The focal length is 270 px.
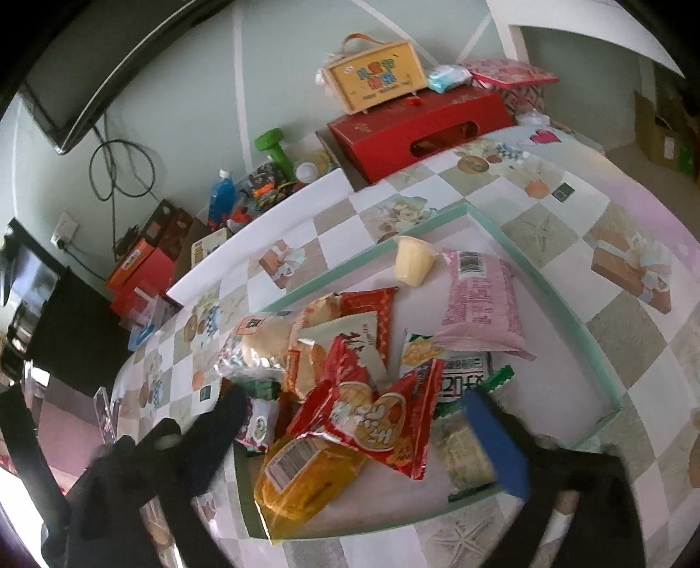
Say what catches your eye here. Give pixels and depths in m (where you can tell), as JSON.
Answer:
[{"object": "glossy red bag", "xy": [372, 420], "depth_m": 0.125}, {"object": "shallow green-rimmed tray", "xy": [547, 279]}]

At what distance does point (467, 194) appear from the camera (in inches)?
11.09

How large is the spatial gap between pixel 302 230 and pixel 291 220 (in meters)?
0.052

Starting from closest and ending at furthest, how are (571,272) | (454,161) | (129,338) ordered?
1. (571,272)
2. (454,161)
3. (129,338)

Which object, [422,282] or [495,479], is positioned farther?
[422,282]

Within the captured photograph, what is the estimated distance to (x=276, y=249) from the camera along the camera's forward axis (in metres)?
0.380

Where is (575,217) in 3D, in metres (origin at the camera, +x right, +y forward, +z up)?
(0.221, 0.190, 0.091)

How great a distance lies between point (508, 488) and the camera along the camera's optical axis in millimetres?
62

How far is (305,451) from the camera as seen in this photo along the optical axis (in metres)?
0.154

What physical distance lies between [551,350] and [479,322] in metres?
0.079

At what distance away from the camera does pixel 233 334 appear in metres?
0.231

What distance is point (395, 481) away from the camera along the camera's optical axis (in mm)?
165

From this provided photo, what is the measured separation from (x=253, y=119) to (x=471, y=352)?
674mm

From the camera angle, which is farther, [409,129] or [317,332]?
[409,129]

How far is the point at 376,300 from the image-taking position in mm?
242

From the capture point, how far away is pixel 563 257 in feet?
0.617

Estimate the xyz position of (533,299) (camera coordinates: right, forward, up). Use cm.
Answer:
(14.7, 18.6, 0.7)

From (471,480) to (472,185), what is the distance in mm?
308
